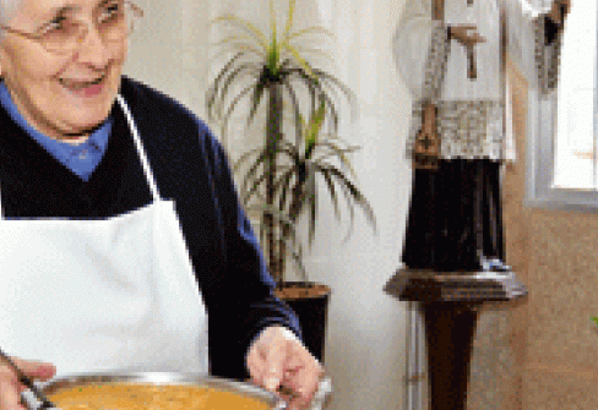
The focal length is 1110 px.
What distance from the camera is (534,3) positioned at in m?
4.27

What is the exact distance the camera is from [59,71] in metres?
1.46

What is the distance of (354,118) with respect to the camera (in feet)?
13.7

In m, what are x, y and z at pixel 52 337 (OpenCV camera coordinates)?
(-0.35, 0.19, 1.57)

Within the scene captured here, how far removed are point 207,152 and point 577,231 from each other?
2746mm

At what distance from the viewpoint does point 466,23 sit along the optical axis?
3692 mm

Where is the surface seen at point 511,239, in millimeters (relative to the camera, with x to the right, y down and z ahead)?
(842, 136, 4433)

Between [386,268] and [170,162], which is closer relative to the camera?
[170,162]

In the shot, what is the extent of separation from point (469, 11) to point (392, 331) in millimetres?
1374

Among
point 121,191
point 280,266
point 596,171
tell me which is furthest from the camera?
point 596,171

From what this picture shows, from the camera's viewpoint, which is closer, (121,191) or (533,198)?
(121,191)

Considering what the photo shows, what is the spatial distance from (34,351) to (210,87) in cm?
211

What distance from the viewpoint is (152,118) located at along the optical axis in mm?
1696

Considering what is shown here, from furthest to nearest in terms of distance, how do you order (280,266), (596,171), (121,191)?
(596,171) > (280,266) > (121,191)

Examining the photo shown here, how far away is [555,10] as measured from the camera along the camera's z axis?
141 inches

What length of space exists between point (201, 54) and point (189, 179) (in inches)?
76.0

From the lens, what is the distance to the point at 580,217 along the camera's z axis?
4194mm

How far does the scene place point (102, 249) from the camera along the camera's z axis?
1.58m

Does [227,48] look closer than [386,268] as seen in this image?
Yes

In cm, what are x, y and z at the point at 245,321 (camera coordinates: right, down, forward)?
(-8, 17, 166)

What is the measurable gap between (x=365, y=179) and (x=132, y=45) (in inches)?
48.2

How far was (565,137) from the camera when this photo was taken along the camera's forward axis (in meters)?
4.32

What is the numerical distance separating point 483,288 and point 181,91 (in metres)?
1.18
